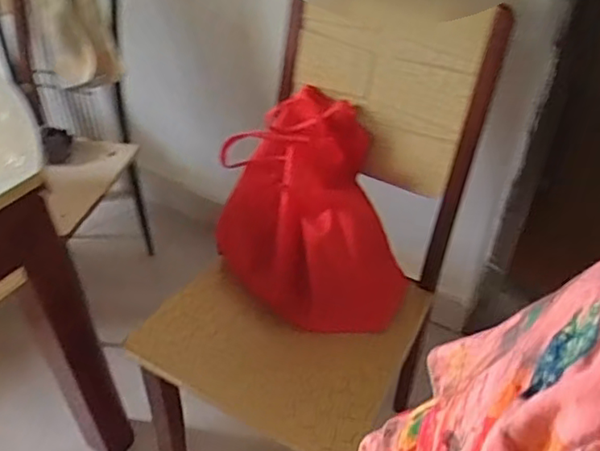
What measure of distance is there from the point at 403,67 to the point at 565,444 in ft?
2.797

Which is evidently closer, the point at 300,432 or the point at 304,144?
the point at 300,432

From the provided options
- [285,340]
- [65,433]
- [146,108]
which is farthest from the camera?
[146,108]

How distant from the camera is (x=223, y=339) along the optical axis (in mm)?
1013

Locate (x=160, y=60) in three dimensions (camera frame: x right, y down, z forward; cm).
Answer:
(-39.2, -46.3, 168.6)

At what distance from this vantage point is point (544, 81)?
1.338 metres

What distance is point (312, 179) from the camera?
39.43 inches

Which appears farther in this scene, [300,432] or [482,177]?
[482,177]

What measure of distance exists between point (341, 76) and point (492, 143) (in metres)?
0.442

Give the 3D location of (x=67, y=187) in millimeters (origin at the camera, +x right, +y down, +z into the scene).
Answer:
(-503, -82, 1304)

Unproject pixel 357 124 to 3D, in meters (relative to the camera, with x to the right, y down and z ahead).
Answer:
(0.101, -0.174, 1.037)

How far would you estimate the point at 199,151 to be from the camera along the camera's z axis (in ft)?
6.471

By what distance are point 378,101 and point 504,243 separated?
2.681ft

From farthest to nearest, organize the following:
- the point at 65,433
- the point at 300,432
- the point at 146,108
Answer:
the point at 146,108 → the point at 65,433 → the point at 300,432

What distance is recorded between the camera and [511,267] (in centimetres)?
173.6

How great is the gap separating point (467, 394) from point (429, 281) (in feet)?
3.138

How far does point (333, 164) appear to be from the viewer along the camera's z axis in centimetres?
102.1

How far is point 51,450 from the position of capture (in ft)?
4.218

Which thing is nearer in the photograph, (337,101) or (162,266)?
(337,101)

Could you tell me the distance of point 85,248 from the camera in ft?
5.943

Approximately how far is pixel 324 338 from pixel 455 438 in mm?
721

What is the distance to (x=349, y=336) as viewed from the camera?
3.332ft

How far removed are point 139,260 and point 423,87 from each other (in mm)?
1145
